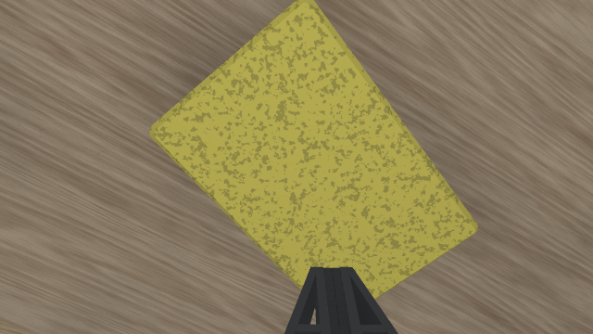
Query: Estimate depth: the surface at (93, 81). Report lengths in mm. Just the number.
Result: 165
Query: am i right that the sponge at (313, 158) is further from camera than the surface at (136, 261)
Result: no
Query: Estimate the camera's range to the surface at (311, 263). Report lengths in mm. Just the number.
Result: 165
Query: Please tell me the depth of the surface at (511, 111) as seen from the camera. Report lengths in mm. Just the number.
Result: 175
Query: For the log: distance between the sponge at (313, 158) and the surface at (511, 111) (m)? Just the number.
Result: 0.091
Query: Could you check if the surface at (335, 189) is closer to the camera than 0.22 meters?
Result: yes
